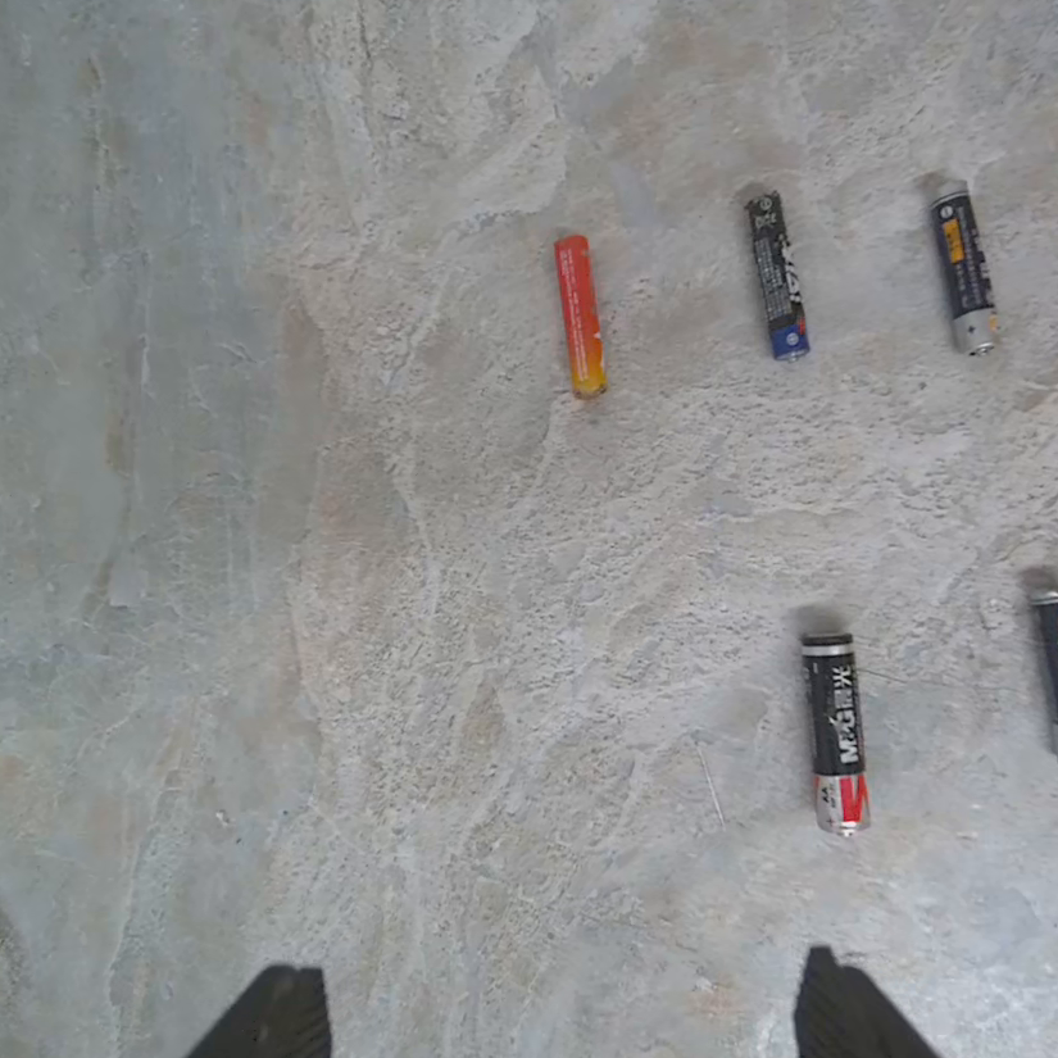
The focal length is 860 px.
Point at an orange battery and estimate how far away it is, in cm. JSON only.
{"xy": [579, 302], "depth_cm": 24.4}
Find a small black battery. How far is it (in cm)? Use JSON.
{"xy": [835, 708], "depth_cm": 22.1}
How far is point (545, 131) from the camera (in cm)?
25.7
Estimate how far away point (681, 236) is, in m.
0.25
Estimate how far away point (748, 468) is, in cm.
24.0
